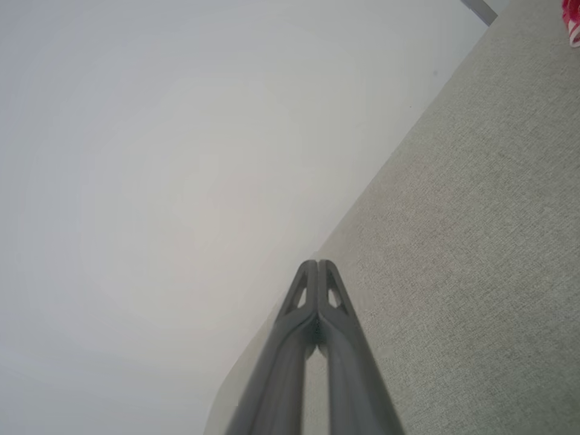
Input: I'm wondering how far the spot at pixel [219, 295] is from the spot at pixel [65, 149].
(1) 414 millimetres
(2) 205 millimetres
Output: 1
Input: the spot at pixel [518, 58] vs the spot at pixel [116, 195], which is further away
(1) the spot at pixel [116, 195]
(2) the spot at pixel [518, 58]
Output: 1
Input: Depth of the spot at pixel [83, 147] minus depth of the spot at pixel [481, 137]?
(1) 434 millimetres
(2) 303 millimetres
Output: 2
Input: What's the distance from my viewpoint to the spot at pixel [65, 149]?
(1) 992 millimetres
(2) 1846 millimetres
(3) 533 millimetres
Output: 3
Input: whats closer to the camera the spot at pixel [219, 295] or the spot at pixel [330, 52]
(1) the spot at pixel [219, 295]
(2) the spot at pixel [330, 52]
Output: 2
